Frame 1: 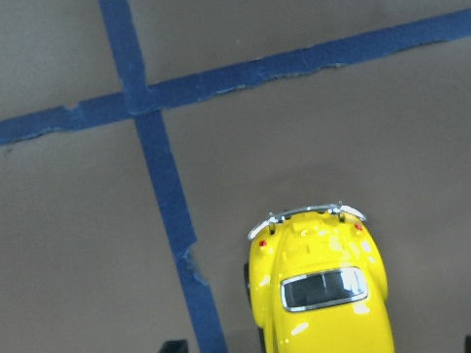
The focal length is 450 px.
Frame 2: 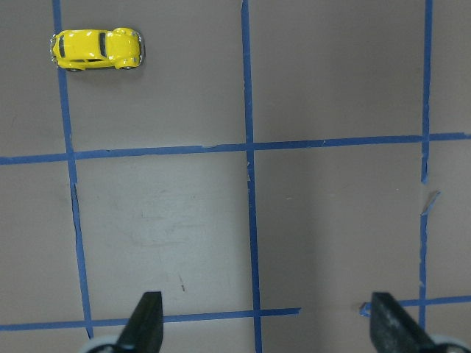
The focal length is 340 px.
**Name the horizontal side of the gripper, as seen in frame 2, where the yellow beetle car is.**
Left.

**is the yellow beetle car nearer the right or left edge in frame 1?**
Right.

